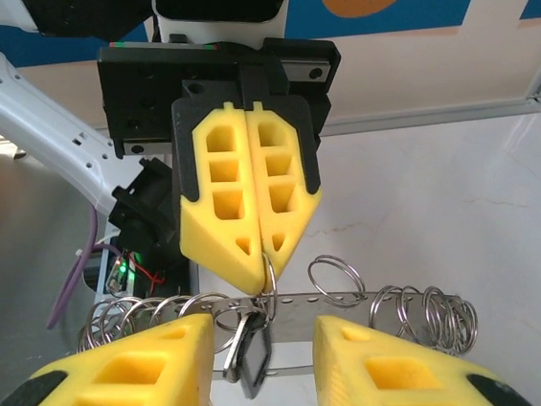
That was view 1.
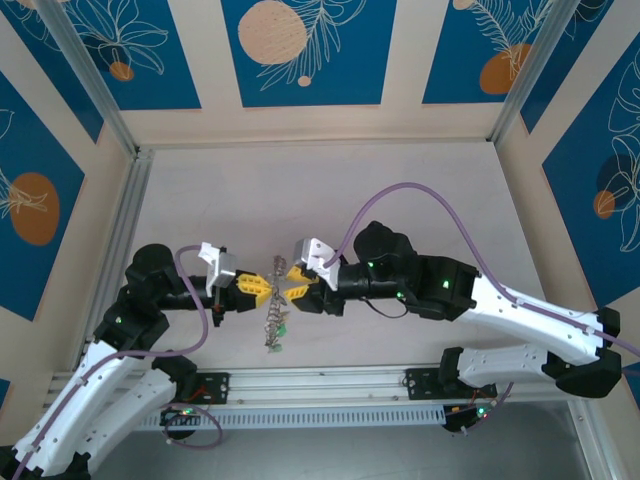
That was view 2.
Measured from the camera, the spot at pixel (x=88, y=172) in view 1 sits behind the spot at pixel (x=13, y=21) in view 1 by 4.8 inches.
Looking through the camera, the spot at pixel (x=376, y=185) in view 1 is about 23.0 inches away.
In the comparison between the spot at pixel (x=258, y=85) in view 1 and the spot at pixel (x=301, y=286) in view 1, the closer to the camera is the spot at pixel (x=258, y=85) in view 1.
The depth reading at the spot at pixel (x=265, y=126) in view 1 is 5.4 inches.
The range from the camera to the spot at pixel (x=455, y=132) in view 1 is 26.3 inches.
